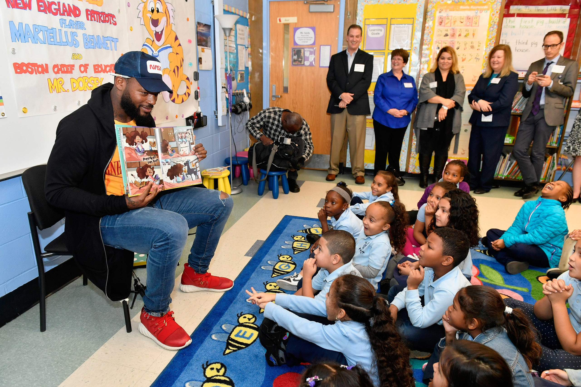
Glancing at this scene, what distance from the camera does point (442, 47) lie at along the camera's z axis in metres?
4.54

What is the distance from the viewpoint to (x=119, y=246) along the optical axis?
186cm

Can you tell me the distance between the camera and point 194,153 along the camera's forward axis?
213cm

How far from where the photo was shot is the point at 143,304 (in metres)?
2.20

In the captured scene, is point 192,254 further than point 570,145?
No

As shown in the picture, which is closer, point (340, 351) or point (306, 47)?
point (340, 351)

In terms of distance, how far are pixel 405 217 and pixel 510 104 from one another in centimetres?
285

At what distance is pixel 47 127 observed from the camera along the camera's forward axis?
2258 mm

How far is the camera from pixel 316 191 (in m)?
4.62

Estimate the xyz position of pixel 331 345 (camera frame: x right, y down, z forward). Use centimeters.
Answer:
(16, 61, 153)

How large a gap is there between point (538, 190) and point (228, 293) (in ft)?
13.8

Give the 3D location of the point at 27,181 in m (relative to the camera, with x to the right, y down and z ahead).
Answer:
(-1.32, -0.06, 1.92)

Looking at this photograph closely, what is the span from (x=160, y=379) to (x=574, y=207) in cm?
452

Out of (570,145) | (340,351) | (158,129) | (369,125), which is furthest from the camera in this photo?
(369,125)

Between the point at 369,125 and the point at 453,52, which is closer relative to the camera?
the point at 453,52

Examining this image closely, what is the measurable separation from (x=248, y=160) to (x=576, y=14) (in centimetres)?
419

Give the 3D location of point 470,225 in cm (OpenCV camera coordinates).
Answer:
(113, 20, 239)

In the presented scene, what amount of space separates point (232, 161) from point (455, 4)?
331cm

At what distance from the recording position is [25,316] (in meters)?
2.16

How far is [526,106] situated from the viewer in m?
4.39

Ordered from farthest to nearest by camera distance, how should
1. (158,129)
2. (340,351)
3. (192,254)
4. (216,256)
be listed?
(216,256) > (192,254) > (158,129) > (340,351)

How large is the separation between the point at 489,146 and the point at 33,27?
14.9ft

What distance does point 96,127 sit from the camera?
1792 mm
